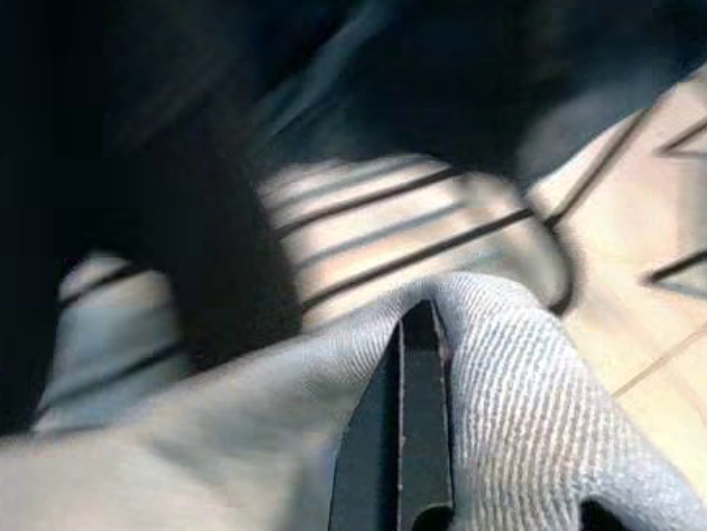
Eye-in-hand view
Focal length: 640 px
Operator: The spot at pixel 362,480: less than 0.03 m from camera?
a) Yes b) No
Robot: b
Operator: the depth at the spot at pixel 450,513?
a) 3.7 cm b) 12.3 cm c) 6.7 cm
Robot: c
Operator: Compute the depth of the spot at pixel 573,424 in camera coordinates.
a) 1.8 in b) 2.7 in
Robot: b
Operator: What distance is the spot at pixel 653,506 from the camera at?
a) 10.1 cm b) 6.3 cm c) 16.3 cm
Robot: b
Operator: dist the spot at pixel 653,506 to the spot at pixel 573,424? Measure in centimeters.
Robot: 1.1 cm
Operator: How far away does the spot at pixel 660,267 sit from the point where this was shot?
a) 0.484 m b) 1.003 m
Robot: b
